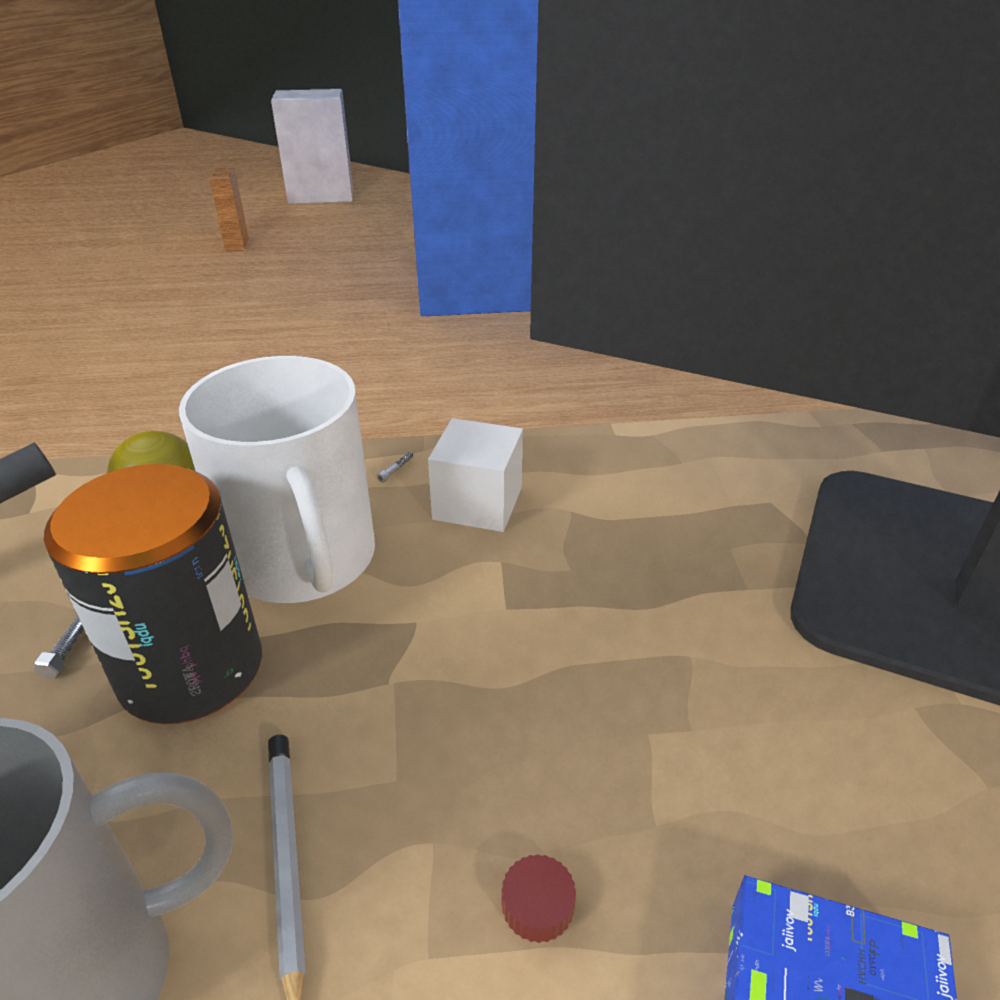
Depth reading at the spot at x=506, y=694? Measure in cm.
Answer: 41
How far does the camera sit from the bolt near x=393, y=467? Measure in cm.
Answer: 55
How far from the block near x=476, y=474 is the can near x=158, y=590? Measure in cm.
Answer: 20
How far from the camera would you say the can near x=158, y=590 is? Measure in cm.
Answer: 34
Tell me the distance from the viewpoint to the block near x=476, y=474. Measure in cm.
Answer: 49
